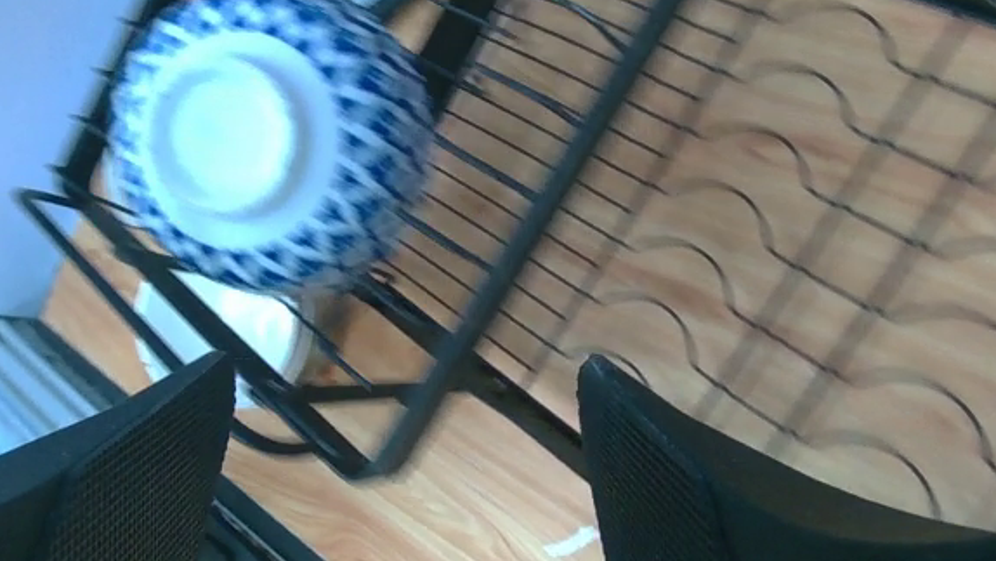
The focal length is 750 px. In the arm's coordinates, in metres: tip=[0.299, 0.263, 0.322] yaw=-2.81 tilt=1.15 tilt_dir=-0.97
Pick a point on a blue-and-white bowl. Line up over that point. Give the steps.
Blue-and-white bowl: pixel (269, 136)
Going straight down, the gripper lands at: (710, 408)
Error right in the picture ≈ -0.069 m
Error up in the picture ≈ 0.074 m
Picture right, in the arm's axes = (cos(yaw), sin(yaw)) = (cos(-2.81), sin(-2.81)) = (-0.946, -0.326)
Picture up, in the arm's axes = (-sin(yaw), cos(yaw)) = (0.326, -0.946)
Move = error right × picture right + error up × picture up = -0.069 × (-0.946, -0.326) + 0.074 × (0.326, -0.946) = (0.089, -0.048) m
Goal = tip + move = (0.299, 0.263) + (0.089, -0.048) = (0.388, 0.215) m
Length of the move = √(0.089² + (-0.048)²) = 0.101 m
Lined up before moving (within 0.02 m)? 0.101 ≥ 0.02, so no
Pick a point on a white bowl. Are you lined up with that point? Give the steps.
White bowl: pixel (259, 315)
Going straight down, the gripper lands at: (710, 408)
Error right in the picture ≈ -0.258 m
Error up in the picture ≈ 0.061 m
Picture right, in the arm's axes = (cos(yaw), sin(yaw)) = (cos(-2.81), sin(-2.81)) = (-0.946, -0.326)
Picture up, in the arm's axes = (-sin(yaw), cos(yaw)) = (0.326, -0.946)
Move = error right × picture right + error up × picture up = -0.258 × (-0.946, -0.326) + 0.061 × (0.326, -0.946) = (0.264, 0.026) m
Goal = tip + move = (0.299, 0.263) + (0.264, 0.026) = (0.563, 0.289) m
Length of the move = √(0.264² + 0.026²) = 0.265 m
Lined up (within 0.02 m)? 0.265 ≥ 0.02, so no
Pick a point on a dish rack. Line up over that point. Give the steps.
Dish rack: pixel (764, 33)
Going straight down, the gripper lands at: (710, 408)
Error right in the picture ≈ 0.047 m
Error up in the picture ≈ 0.203 m
Picture right, in the arm's axes = (cos(yaw), sin(yaw)) = (cos(-2.81), sin(-2.81)) = (-0.946, -0.326)
Picture up, in the arm's axes = (-sin(yaw), cos(yaw)) = (0.326, -0.946)
Move = error right × picture right + error up × picture up = 0.047 × (-0.946, -0.326) + 0.203 × (0.326, -0.946) = (0.022, -0.207) m
Goal = tip + move = (0.299, 0.263) + (0.022, -0.207) = (0.321, 0.056) m
Length of the move = √(0.022² + (-0.207)²) = 0.208 m
Lined up before moving (within 0.02 m)? 0.208 ≥ 0.02, so no
